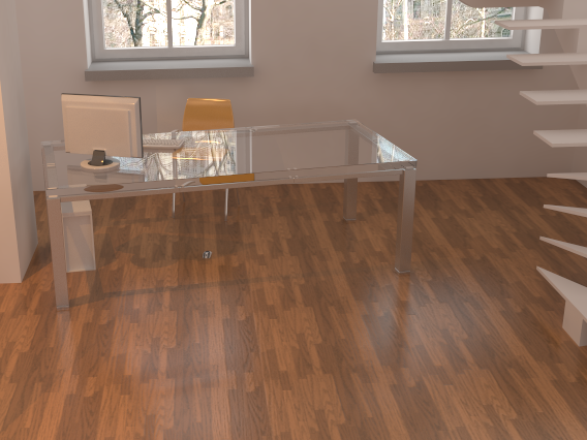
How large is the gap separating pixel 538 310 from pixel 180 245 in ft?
7.88

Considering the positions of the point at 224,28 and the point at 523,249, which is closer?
the point at 523,249

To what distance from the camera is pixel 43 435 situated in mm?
4090

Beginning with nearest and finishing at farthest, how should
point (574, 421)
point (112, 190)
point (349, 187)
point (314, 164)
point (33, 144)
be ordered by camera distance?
point (574, 421), point (112, 190), point (314, 164), point (349, 187), point (33, 144)

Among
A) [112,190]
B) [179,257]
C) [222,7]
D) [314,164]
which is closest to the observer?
[112,190]

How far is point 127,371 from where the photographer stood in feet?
15.3

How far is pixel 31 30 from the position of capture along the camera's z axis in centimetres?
704

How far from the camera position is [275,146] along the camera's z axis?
5.98 m

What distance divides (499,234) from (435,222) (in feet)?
1.56

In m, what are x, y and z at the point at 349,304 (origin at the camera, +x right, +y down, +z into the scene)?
(0.33, 0.50, 5.48)

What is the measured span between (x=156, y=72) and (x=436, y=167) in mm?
2452

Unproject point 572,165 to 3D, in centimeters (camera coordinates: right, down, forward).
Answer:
(231, -45, 791)

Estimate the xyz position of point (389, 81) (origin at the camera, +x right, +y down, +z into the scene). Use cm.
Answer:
(76, -112, 749)

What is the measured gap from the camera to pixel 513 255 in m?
6.24

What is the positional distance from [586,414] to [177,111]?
13.7 ft

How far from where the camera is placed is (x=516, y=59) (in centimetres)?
590

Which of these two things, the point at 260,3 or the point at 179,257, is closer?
the point at 179,257

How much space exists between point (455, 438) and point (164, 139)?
286cm

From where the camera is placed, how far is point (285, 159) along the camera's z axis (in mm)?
5687

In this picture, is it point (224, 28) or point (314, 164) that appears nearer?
point (314, 164)

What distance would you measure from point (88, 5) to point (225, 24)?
2.15 metres

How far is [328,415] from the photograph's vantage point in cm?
431

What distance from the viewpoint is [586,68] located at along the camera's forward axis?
5.96 metres
